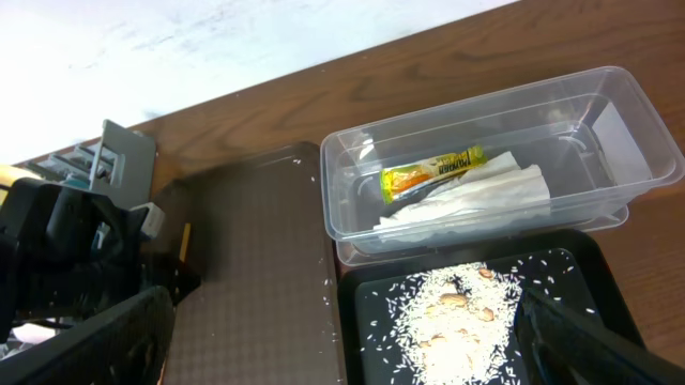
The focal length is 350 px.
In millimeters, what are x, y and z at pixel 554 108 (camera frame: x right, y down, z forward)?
(240, -92, 383)

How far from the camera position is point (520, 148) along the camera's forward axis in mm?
426

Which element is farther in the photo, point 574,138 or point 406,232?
point 574,138

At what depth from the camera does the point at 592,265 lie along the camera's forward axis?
0.35 metres

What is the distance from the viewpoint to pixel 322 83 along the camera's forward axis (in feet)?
1.89

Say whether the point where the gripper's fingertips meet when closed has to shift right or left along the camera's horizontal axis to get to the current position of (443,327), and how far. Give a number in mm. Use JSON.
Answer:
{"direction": "right", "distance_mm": 113}

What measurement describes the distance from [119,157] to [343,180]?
0.37m

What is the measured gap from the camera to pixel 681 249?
1.124 feet

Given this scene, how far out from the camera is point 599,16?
0.48m

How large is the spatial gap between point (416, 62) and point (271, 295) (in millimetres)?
404

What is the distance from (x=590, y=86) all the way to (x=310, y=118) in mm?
363

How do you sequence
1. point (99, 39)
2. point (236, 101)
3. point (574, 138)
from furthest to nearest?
point (236, 101)
point (99, 39)
point (574, 138)

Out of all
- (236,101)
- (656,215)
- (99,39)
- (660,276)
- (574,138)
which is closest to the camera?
(660,276)

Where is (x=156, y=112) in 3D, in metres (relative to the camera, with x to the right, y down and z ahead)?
(-0.345, -0.148, 0.653)

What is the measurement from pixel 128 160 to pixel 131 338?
0.58 meters

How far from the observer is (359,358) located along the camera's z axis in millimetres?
388

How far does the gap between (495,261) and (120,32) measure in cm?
59.6

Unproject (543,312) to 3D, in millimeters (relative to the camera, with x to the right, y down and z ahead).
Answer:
(49, 29, 83)

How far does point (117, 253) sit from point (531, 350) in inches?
15.98

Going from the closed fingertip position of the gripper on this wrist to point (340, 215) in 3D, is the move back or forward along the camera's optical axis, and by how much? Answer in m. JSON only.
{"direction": "forward", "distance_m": 0.312}

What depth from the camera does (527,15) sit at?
1.688 feet

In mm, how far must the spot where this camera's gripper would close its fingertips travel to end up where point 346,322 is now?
330

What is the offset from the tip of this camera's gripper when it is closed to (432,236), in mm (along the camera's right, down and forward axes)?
(108, 18, 305)

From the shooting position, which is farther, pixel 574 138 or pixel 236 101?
pixel 236 101

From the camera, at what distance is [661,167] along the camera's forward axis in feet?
0.99

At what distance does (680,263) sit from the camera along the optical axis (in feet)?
1.11

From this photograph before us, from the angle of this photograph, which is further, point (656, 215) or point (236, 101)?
point (236, 101)
